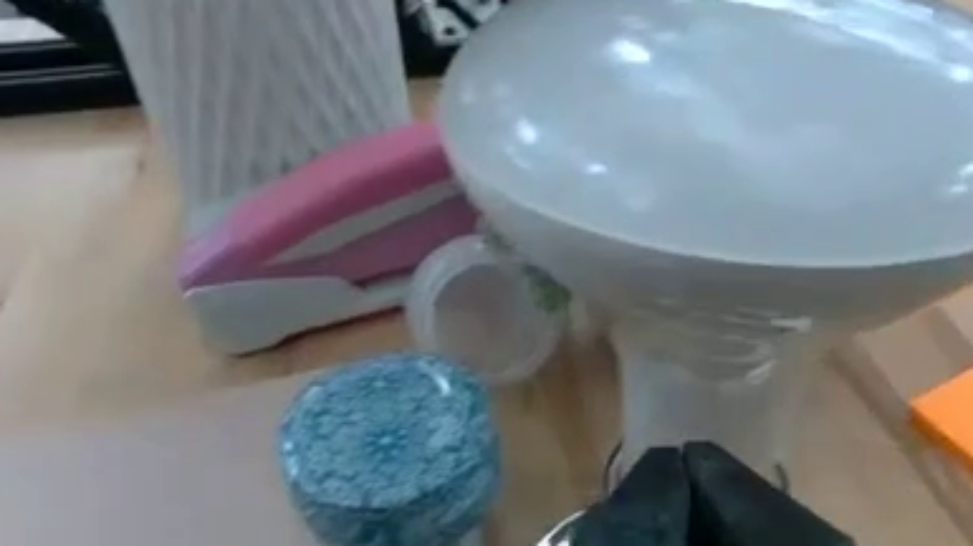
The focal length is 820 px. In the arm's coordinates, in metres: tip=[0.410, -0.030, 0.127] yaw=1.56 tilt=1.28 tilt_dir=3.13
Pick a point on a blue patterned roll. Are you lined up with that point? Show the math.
Blue patterned roll: at (387, 456)
Where the gripper would land if lowered vertically: below the picture
Gap right in the picture ≈ -0.072 m
Gap up in the picture ≈ 0.088 m
Picture right, in the arm's axes = (cos(yaw), sin(yaw)) = (cos(1.56), sin(1.56)) = (0.011, 1.000)
Picture up, in the arm's axes = (-sin(yaw), cos(yaw)) = (-1.000, 0.011)
Move = gap right × picture right + gap up × picture up = -0.072 × (0.011, 1.000) + 0.088 × (-1.000, 0.011) = (-0.089, -0.071) m
New position = tip + move = (0.410, -0.030) + (-0.089, -0.071) = (0.321, -0.101) m
Length of the move = √((-0.089)² + (-0.071)²) = 0.114 m
Lined up (within 0.02 m)? 0.114 ≥ 0.02, so no
